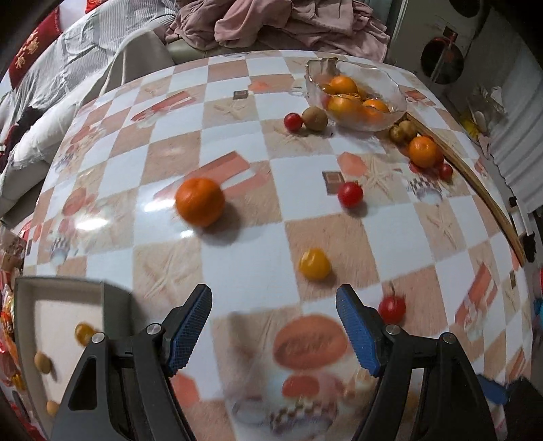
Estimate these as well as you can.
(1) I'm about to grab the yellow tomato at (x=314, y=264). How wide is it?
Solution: 2.1 cm
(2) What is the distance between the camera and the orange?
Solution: 13.8 cm
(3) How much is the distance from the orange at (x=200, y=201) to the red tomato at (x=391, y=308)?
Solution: 15.3 cm
